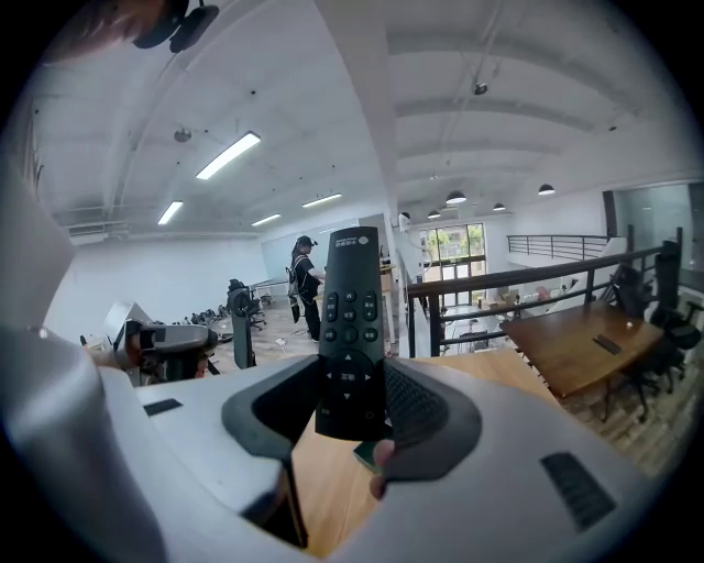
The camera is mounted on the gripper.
Are the camera and the black remote at (349,320) separated by more than 6.6 cm?

yes

depth from camera for the surface at (327,370)
[centimetres] Digits only.

10

Taking depth into account, what's the distance between the black remote at (349,320) and the surface at (327,370), in centimetres? Digits only.

3

How far does the surface at (345,129) lie from the point of view of this shot, in centimetres? Digits only.

261

Is the surface at (292,145) further back in the scene than the surface at (266,235)?

no

Does the surface at (242,351) sit beyond the 38 cm mark from the camera?

yes

Distance from the surface at (292,145) to the surface at (242,351), in centimetres? Digits only.

377

how far between the surface at (266,235) and the surface at (374,183)
[centimetres] Digits only.

441

